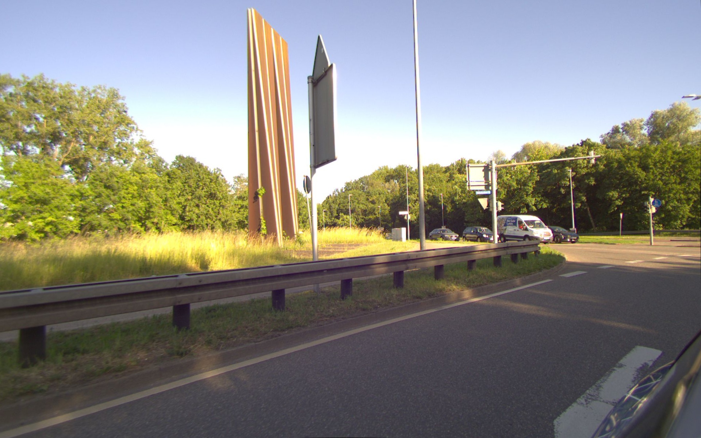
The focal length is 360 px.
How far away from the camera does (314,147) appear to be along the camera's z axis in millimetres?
6850

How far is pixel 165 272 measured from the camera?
30.9 feet

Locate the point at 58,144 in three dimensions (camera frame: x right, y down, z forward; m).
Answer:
(-49.74, -11.69, 62.88)

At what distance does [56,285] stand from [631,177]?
57319mm

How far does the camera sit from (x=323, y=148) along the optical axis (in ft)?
22.2

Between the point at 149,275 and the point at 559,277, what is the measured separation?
1030 centimetres

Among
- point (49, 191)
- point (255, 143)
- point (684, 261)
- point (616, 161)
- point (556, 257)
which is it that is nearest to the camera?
point (556, 257)

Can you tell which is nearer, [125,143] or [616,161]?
[616,161]

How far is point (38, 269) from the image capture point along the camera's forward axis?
8.28 meters

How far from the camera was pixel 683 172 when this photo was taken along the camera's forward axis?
48.3 meters

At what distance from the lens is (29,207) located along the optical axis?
124ft

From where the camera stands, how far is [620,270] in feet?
34.3

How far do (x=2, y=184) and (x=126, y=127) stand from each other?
2177 cm

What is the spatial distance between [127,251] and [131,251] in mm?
343

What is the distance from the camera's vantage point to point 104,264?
9.09 meters

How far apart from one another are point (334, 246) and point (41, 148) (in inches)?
2462

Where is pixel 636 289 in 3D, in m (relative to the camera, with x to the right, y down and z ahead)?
(6.24, 1.53, 7.78)

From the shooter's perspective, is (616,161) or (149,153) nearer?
(616,161)

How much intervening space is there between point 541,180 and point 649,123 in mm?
27281

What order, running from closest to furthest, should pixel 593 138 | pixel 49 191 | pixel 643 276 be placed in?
1. pixel 643 276
2. pixel 49 191
3. pixel 593 138

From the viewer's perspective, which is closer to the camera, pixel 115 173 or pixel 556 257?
pixel 556 257

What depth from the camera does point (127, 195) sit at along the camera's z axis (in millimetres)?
46584

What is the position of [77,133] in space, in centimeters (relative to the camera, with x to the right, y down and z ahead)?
(-4186, -1222, 5662)
